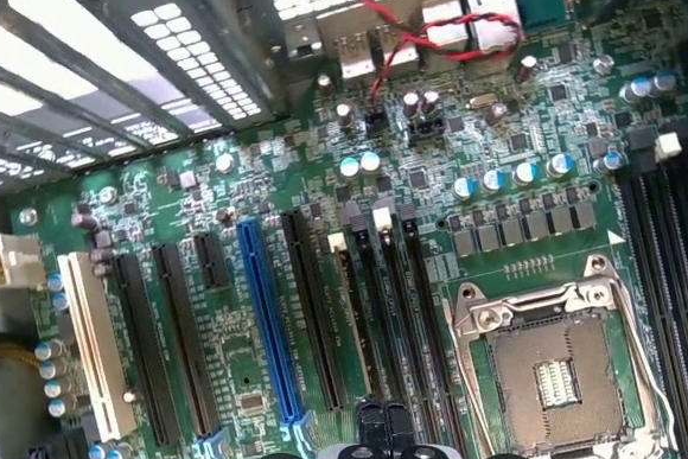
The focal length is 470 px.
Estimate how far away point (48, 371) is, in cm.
21.4
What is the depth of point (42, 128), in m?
0.168
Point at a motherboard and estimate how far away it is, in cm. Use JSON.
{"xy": [424, 244], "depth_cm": 20.6}
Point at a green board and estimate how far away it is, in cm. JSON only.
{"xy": [287, 160], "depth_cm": 21.1}
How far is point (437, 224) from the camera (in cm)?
20.5
